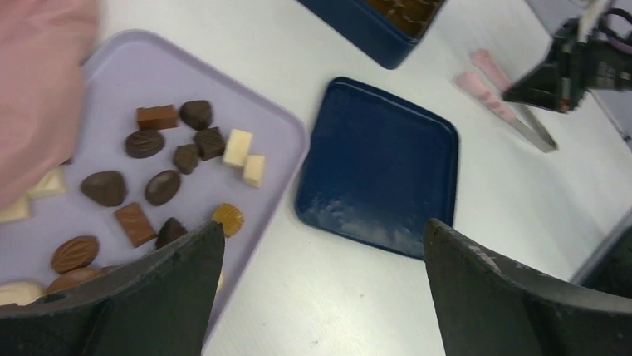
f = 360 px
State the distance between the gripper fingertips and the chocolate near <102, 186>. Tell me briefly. The chocolate near <102, 186> is 9.2 inches away.
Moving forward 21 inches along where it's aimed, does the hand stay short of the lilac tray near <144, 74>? No
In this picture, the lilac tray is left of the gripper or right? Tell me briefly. Should be left.
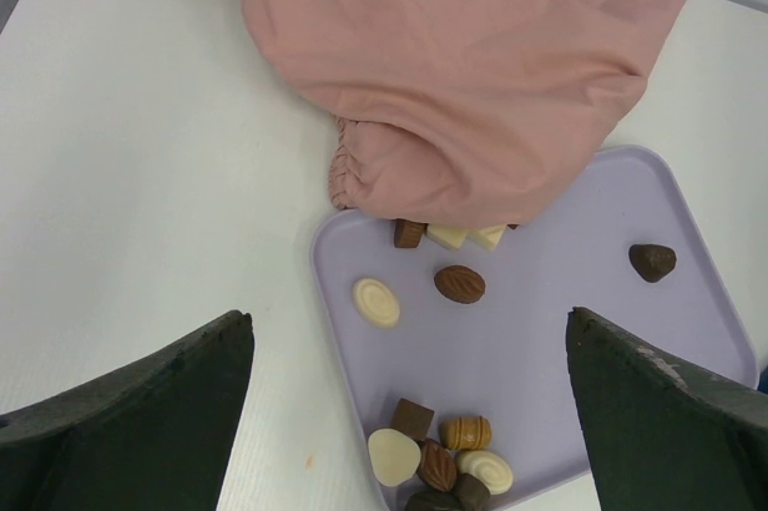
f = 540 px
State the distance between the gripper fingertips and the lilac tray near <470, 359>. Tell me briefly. The lilac tray is 9.3 inches away.
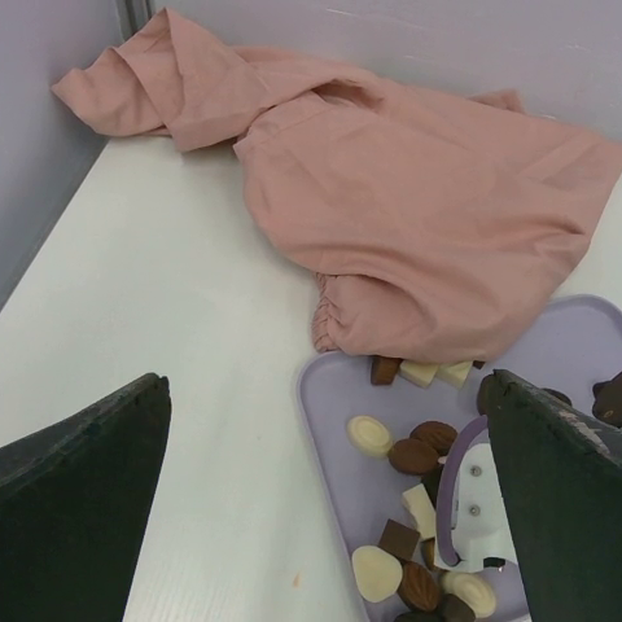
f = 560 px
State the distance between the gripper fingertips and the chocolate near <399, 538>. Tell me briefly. The chocolate near <399, 538> is 10.4 inches away.
